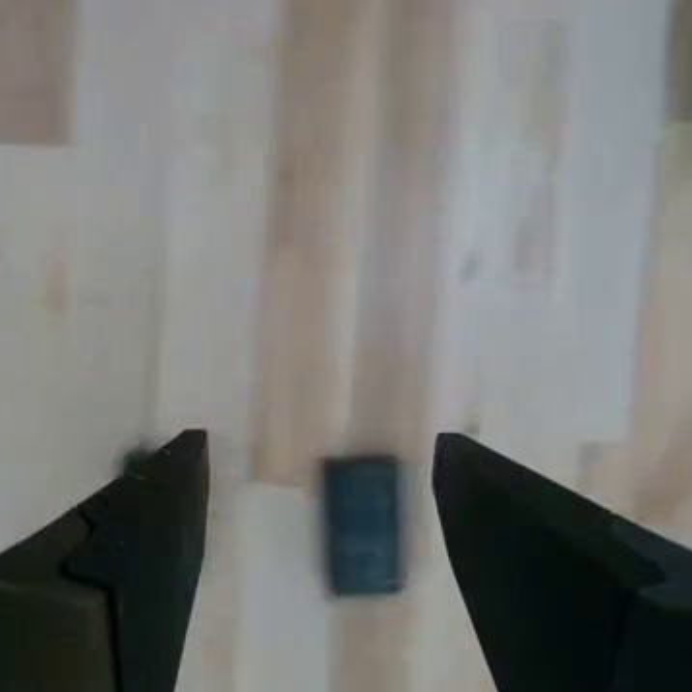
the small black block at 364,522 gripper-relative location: Right 3.3 cm; down 11.3 cm; forward 13.8 cm
